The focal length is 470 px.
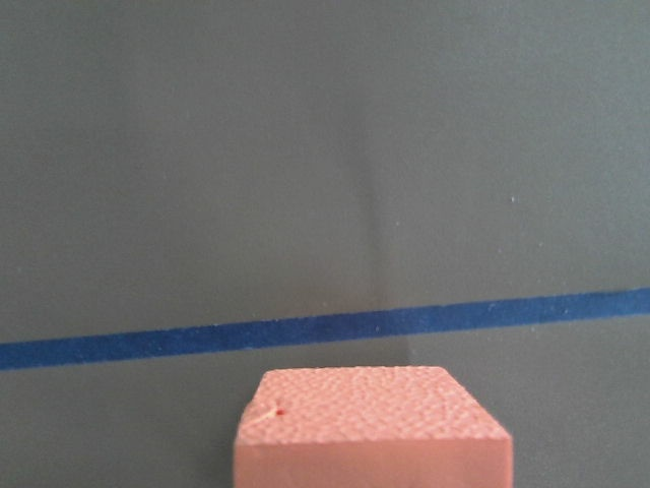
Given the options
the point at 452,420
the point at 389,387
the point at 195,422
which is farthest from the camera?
the point at 195,422

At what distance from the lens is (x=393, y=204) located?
0.569ft

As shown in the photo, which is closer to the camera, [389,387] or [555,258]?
[389,387]

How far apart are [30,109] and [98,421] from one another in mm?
117

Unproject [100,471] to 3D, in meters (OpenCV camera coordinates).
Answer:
(-0.082, 0.082, 0.171)

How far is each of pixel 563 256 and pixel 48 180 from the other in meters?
0.191

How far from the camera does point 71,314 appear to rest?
172 millimetres

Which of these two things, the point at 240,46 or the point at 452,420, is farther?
the point at 240,46

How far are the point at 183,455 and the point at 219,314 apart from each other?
0.174 ft

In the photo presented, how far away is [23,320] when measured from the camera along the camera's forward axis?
172 millimetres

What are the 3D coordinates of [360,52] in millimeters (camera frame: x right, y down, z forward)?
(13, -72, 174)

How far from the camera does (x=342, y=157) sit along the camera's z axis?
0.570 feet

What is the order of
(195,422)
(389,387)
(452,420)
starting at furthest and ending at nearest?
(195,422) → (389,387) → (452,420)

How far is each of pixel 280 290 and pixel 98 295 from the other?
6.7cm

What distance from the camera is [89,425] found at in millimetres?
171

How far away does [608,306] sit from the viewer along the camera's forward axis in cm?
17.3

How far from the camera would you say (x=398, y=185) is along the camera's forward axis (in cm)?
17.4

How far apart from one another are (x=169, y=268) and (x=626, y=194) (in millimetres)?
171

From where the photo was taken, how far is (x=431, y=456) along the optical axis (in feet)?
0.318

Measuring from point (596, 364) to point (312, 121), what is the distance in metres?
0.137

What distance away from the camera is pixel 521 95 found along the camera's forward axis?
0.174 meters

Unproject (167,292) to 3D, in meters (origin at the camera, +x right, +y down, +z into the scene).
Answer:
(-0.058, 0.017, 0.173)
